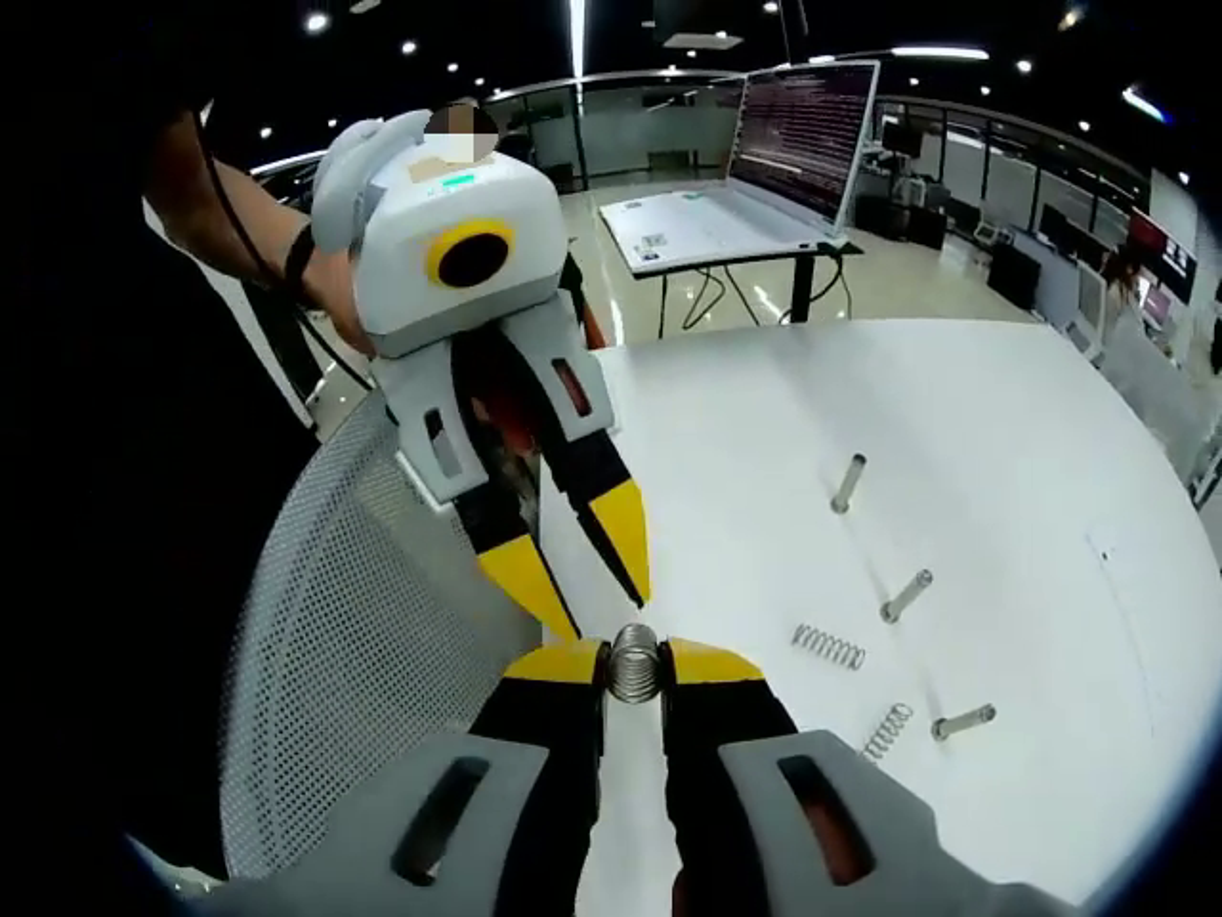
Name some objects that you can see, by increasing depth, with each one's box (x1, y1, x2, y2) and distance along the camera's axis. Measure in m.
1. metal bolt: [880, 569, 934, 625], 0.228 m
2. metal bolt: [831, 453, 867, 514], 0.264 m
3. white desk: [600, 185, 863, 340], 0.429 m

